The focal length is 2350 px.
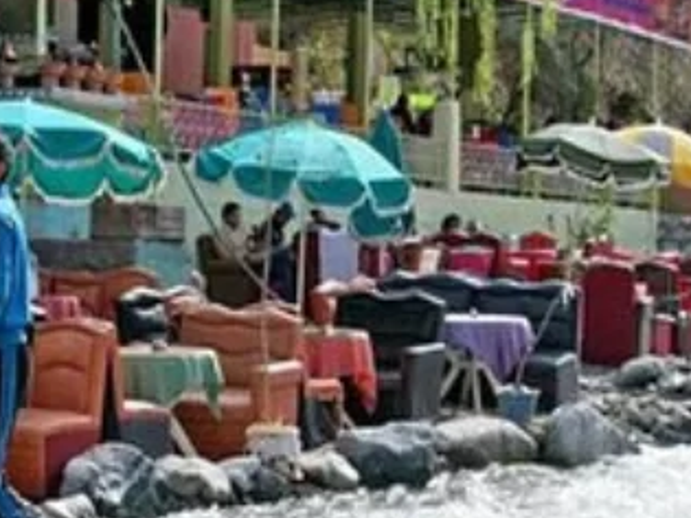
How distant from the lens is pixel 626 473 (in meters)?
14.1

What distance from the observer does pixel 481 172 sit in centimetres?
2856

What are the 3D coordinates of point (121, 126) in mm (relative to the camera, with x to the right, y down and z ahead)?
(-1883, -1116, 19967)

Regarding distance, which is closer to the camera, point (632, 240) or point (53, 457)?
point (53, 457)

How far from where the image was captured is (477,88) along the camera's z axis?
3072cm

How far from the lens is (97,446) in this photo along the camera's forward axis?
460 inches

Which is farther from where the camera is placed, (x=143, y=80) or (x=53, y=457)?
(x=143, y=80)

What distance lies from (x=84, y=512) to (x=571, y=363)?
567 cm

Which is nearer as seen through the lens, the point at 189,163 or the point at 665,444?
the point at 665,444

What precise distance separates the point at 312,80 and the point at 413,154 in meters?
4.79

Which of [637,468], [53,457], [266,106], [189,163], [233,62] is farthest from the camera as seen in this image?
[233,62]

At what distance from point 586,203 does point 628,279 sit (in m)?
10.8

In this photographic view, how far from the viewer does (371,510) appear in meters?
12.2

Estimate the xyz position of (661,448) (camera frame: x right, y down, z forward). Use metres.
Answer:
(2.09, 1.26, 15.45)

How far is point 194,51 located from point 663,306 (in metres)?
8.15

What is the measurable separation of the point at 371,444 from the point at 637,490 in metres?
1.56

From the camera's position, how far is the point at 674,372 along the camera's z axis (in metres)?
18.6

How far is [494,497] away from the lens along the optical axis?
12840 mm

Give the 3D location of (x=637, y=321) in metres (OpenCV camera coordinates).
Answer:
(2.47, 0.53, 19.79)

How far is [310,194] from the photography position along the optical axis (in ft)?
52.5

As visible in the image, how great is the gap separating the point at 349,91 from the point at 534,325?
13.5 metres

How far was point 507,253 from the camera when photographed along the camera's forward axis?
22.2 meters

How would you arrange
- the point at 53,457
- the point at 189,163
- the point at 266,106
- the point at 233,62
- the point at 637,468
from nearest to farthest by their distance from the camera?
the point at 53,457, the point at 637,468, the point at 189,163, the point at 266,106, the point at 233,62
